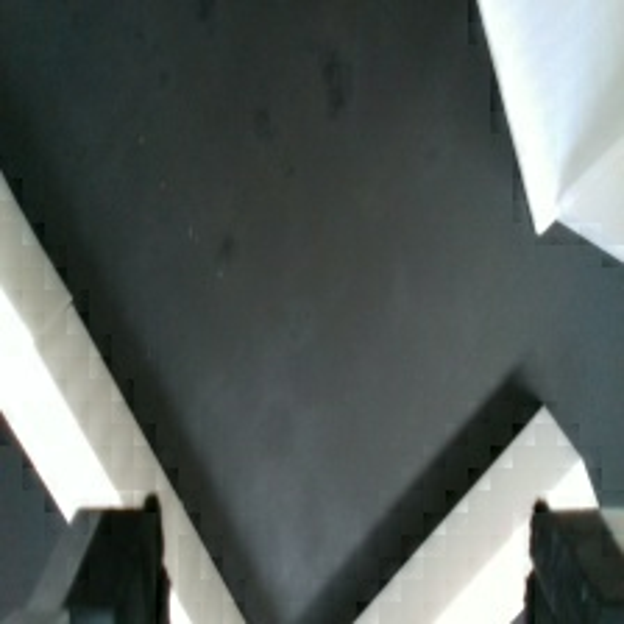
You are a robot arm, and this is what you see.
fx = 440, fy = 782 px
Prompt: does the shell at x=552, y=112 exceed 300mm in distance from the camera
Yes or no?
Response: No

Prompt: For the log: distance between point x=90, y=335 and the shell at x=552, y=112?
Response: ~203mm

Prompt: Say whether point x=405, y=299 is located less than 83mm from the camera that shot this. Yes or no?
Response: No

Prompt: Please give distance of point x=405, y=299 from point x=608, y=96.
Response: ~96mm

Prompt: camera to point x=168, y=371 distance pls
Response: ~196mm

